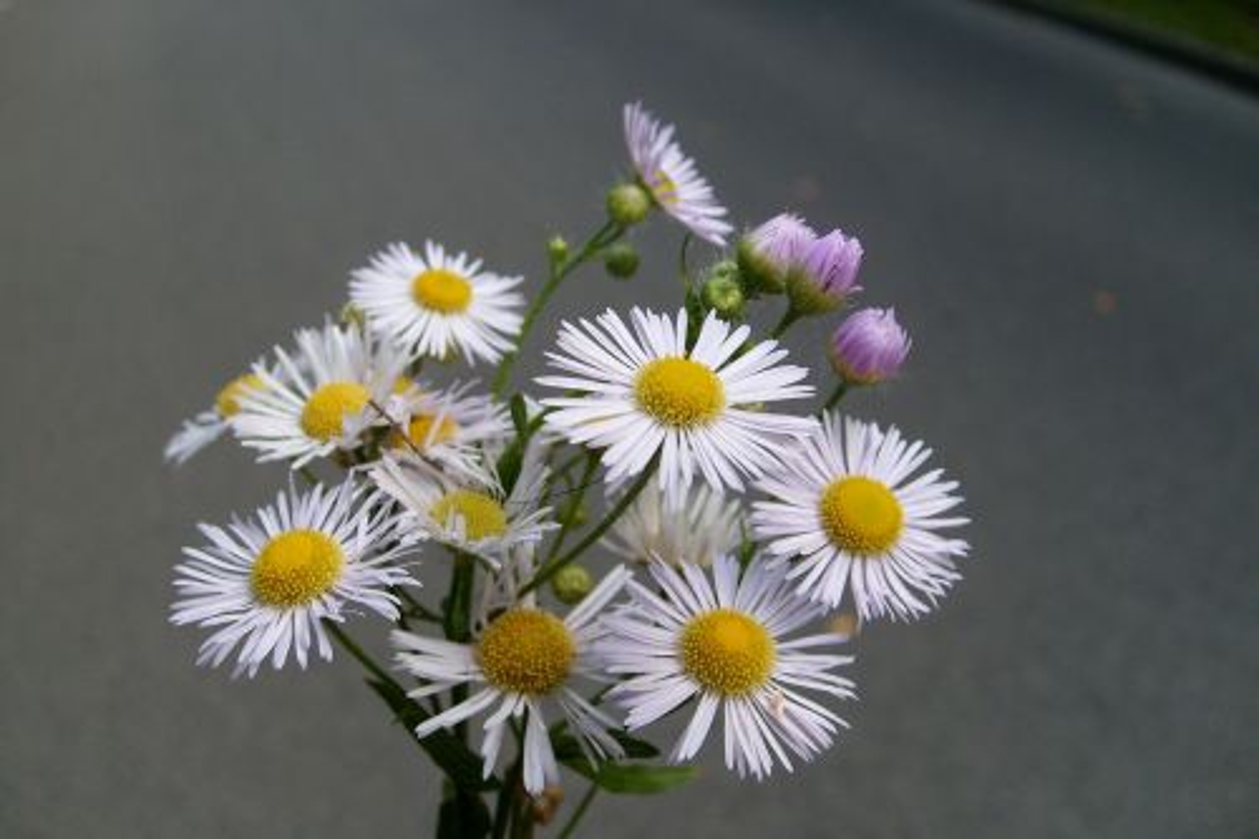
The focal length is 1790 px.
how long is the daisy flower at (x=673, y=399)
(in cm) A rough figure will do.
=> about 2 centimetres
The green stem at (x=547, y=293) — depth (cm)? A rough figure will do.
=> about 15 centimetres
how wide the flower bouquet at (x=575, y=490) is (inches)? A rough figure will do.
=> about 2 inches
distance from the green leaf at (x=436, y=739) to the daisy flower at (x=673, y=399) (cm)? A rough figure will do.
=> about 3 centimetres
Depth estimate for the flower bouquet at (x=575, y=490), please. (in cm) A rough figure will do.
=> about 13 centimetres
